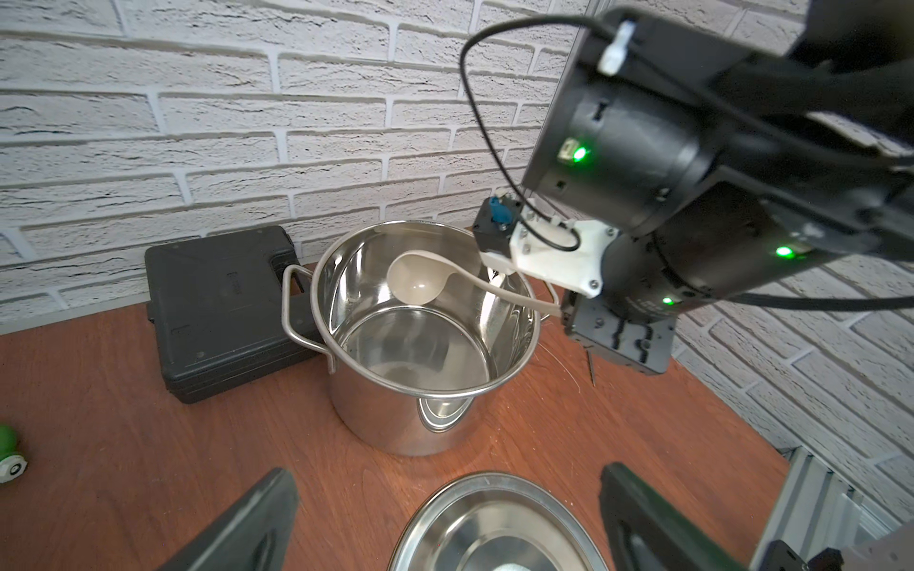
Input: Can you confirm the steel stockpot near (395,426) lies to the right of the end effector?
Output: nope
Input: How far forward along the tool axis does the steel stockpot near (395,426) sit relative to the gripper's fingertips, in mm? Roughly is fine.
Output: approx. 187mm
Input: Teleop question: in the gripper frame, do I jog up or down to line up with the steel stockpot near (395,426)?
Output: down
